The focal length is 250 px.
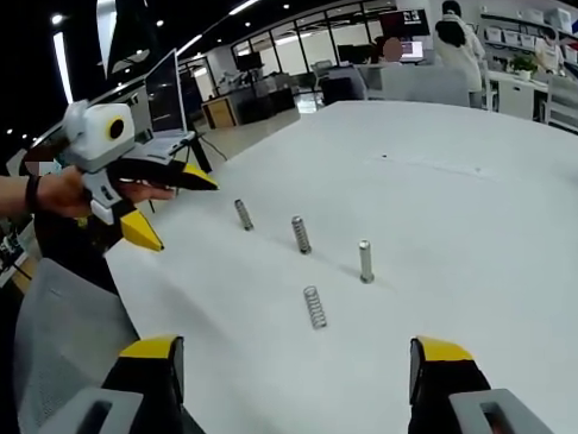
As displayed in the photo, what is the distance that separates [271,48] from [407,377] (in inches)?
255.29

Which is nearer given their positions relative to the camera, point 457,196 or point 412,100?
point 457,196

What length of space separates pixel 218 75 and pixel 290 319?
248.92 inches

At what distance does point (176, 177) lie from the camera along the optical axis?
0.902 ft

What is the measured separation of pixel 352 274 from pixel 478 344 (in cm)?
17.7

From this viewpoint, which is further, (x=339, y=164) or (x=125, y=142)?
(x=339, y=164)

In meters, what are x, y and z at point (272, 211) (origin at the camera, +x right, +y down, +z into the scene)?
(-0.030, -0.011, 0.471)

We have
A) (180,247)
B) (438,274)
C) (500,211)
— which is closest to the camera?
(438,274)

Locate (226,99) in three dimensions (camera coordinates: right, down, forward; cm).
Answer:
(-124.7, -237.2, 454.9)

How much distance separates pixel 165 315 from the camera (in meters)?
0.321

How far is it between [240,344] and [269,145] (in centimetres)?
67.9

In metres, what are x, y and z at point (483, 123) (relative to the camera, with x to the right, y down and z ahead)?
(0.645, -0.328, 0.612)

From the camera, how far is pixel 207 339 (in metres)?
0.272

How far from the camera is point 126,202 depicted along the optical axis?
212mm

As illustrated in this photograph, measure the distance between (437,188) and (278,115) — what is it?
4791 millimetres

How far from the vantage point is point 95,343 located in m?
0.262

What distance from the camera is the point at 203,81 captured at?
517.0cm

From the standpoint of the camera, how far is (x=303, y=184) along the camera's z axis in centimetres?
52.3

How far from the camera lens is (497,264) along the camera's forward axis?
23.5 centimetres

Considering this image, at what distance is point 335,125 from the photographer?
831mm

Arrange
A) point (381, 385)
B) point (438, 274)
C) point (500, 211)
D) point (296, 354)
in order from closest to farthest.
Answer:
point (381, 385) → point (296, 354) → point (438, 274) → point (500, 211)

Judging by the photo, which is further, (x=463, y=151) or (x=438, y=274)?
(x=463, y=151)

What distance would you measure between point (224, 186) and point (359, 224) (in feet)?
1.287
